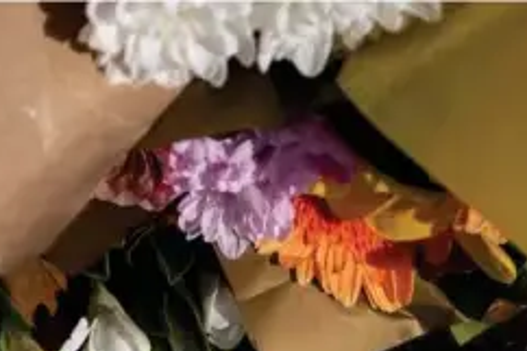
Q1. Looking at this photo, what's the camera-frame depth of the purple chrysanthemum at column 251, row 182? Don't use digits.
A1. One hundred centimetres.

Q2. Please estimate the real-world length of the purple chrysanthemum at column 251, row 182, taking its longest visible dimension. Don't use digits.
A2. Seven centimetres.

